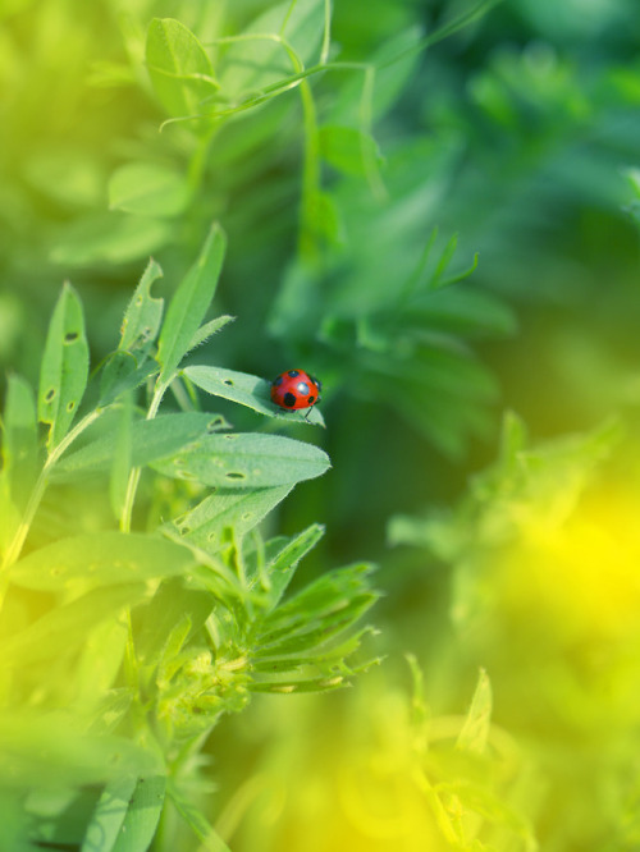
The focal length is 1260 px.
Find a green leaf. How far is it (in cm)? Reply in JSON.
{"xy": [101, 560], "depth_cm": 13.8}
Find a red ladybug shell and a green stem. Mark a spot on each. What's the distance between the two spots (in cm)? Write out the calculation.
Red ladybug shell: pixel (296, 390), depth ≈ 16.9 cm
Green stem: pixel (310, 175), depth ≈ 18.6 cm
Offset in the image plane ≈ 3.2 cm
Depth offset = 18.6 - 16.9 = 1.7 cm
Total distance = √(offset in the image plane² + depth offset²) = √(3.2² + 1.7²) = 3.6 cm
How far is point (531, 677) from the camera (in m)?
0.214
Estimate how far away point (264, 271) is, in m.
0.220
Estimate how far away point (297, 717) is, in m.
0.212
